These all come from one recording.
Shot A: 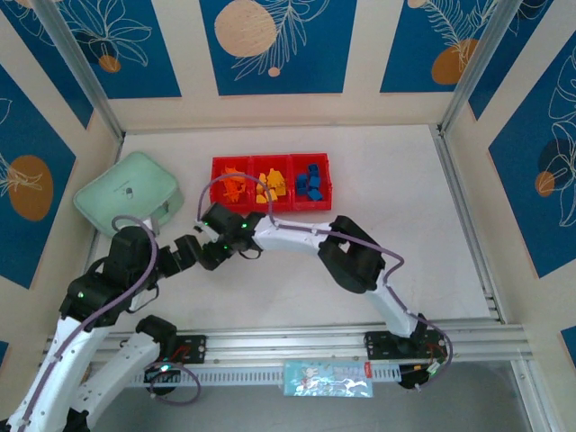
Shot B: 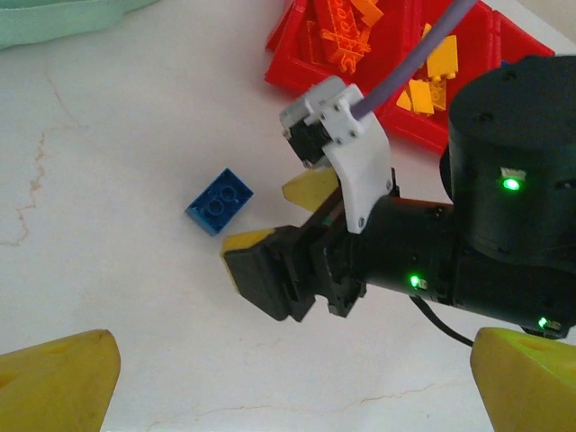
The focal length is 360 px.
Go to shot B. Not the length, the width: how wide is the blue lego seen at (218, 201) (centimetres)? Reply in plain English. Maybe 3 cm.
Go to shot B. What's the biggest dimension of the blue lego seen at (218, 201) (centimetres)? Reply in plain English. I'd put the blue lego seen at (218, 201) at 5 cm.
